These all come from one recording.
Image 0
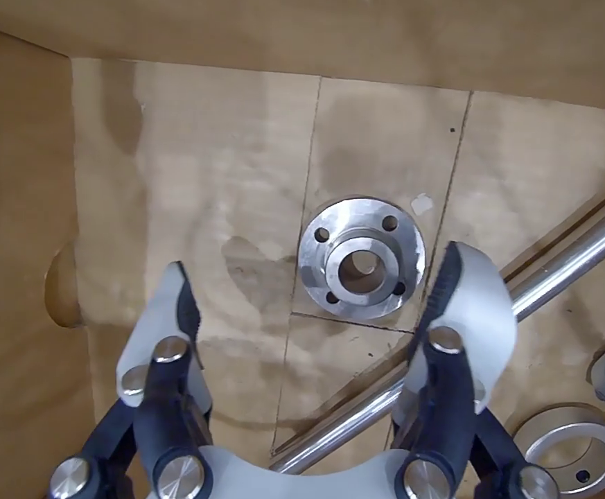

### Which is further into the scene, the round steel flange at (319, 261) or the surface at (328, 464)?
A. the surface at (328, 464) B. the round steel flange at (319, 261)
A.

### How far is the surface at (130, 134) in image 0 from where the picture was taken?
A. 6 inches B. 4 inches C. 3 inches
A.

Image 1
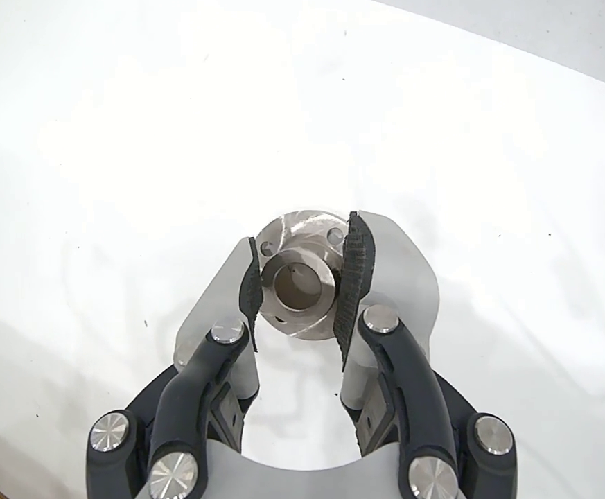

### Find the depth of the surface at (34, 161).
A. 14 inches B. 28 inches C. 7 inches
C.

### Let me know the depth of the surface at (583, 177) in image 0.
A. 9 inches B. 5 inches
B.

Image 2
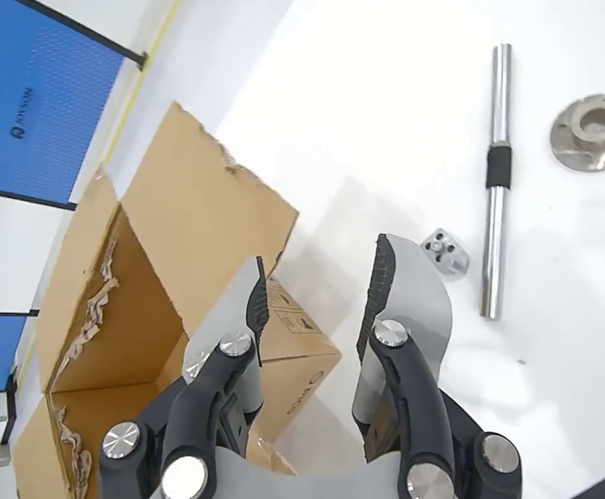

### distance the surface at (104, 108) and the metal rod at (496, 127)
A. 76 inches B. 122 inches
B.

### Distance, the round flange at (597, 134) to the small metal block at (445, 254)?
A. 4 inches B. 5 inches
B.

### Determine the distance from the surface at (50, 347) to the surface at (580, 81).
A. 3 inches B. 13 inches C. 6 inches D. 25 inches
D.

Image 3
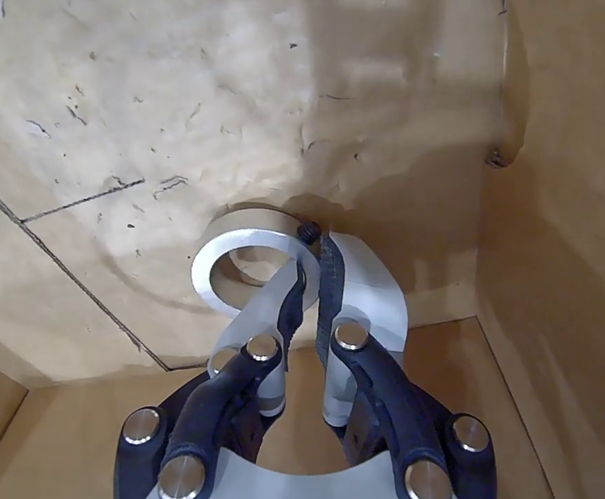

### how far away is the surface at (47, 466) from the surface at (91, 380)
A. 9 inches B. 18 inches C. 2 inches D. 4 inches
C.

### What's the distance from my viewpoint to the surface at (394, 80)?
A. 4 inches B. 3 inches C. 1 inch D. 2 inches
A.

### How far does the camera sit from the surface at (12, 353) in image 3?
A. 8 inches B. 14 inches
A.

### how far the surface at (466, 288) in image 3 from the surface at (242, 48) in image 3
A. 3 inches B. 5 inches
B.

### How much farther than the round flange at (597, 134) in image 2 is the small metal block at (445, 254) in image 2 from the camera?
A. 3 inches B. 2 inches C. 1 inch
A.

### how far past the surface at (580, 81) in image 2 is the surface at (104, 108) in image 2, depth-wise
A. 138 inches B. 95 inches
B.

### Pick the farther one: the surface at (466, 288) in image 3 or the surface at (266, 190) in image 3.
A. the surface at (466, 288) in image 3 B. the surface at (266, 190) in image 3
A.

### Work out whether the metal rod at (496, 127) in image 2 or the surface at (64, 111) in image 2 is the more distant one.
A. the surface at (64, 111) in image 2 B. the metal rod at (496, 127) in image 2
A.

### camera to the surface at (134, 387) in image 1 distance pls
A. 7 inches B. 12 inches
A.

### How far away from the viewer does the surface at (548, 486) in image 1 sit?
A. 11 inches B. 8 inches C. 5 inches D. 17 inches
C.

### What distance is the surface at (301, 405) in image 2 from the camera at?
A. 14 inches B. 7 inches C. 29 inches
A.

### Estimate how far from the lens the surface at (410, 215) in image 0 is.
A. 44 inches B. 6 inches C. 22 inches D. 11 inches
B.

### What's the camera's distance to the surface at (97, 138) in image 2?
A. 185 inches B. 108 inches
B.

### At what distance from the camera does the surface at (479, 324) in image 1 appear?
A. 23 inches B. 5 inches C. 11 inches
B.

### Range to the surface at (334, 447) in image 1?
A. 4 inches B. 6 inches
B.

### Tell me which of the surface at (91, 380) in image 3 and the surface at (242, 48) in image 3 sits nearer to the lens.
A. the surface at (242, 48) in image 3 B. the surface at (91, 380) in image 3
A.

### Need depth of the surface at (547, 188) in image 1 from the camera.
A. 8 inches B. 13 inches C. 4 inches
C.

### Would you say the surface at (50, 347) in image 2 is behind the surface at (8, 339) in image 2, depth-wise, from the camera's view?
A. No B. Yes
A.

